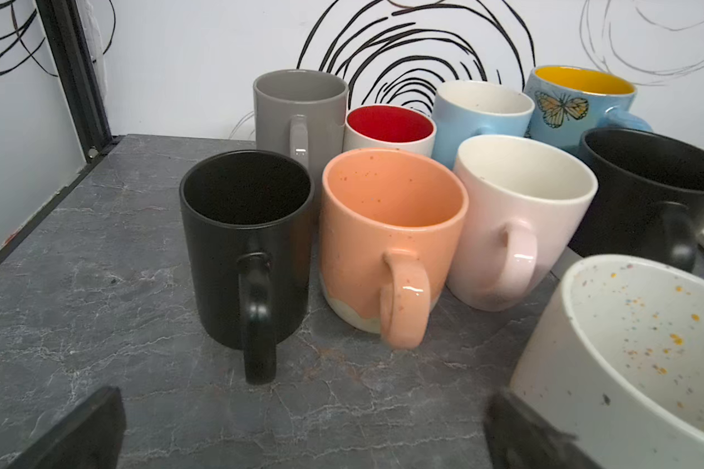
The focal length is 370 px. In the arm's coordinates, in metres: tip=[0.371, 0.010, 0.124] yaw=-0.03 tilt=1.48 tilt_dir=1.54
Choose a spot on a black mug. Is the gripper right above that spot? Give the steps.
Black mug: pixel (246, 192)
Where the gripper would land: below the picture
Error right in the picture: about -0.036 m
Error up in the picture: about 0.171 m
Picture right, in the arm's axes = (cos(yaw), sin(yaw)) = (cos(-0.03), sin(-0.03)) = (1.000, -0.030)
Picture up, in the arm's axes = (-sin(yaw), cos(yaw)) = (0.030, 1.000)
Move = error right * picture right + error up * picture up = -0.036 * (1.000, -0.030) + 0.171 * (0.030, 1.000) = (-0.031, 0.172) m
New position = tip + move = (0.371, 0.010) + (-0.031, 0.172) = (0.340, 0.182) m
Length of the move = sqrt((-0.031)^2 + 0.172^2) = 0.175 m
Lined up (within 0.02 m)? 0.175 >= 0.02, so no
